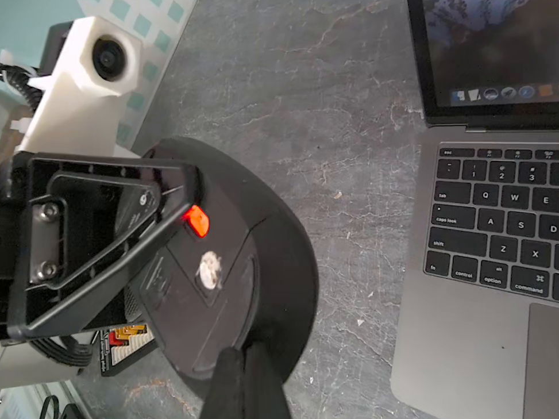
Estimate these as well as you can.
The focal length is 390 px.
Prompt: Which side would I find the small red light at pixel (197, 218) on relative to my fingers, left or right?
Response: Left.

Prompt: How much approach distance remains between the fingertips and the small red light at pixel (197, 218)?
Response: 4.0 centimeters.

